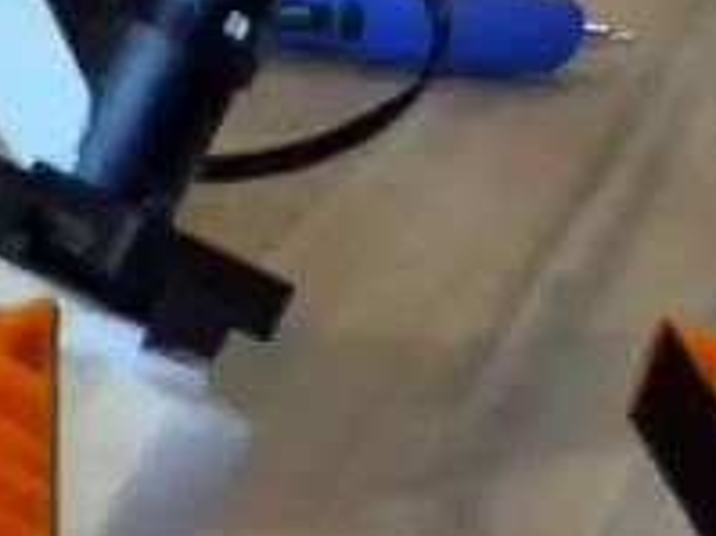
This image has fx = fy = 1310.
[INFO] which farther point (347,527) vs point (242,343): Point (242,343)
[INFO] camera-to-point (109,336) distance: 251 mm
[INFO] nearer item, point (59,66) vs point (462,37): Point (59,66)
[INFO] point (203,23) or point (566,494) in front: Point (203,23)
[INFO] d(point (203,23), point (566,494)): 232 mm
